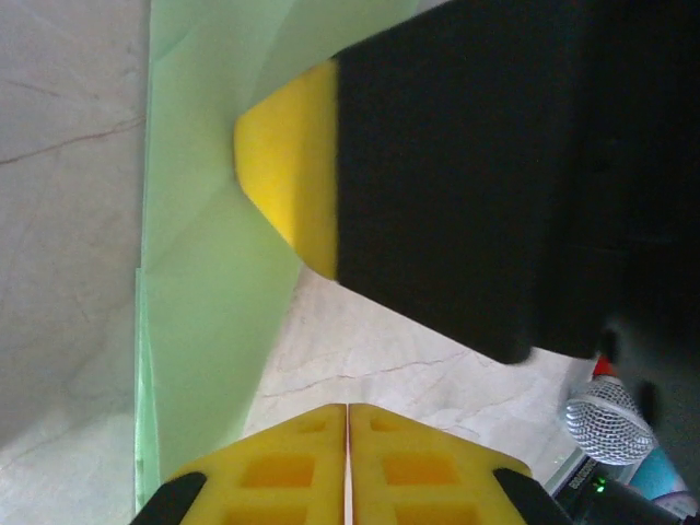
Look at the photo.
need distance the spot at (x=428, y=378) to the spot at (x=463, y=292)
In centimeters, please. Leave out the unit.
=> 11.5
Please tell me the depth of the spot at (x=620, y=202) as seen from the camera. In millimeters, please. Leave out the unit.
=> 59
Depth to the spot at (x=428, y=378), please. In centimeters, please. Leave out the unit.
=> 17.1
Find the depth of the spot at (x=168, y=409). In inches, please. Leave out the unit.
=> 4.0
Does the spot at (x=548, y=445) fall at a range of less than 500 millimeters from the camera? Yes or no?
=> yes
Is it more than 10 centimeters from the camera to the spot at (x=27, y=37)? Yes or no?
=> no
